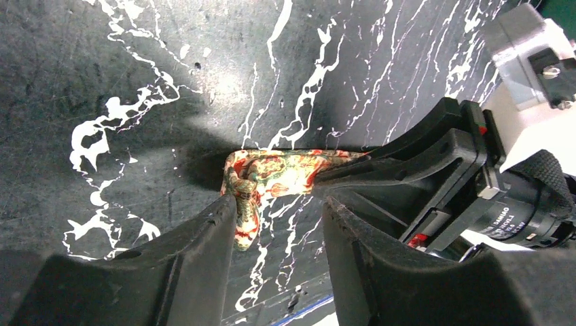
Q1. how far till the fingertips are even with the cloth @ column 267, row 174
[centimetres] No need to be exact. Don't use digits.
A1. Five centimetres

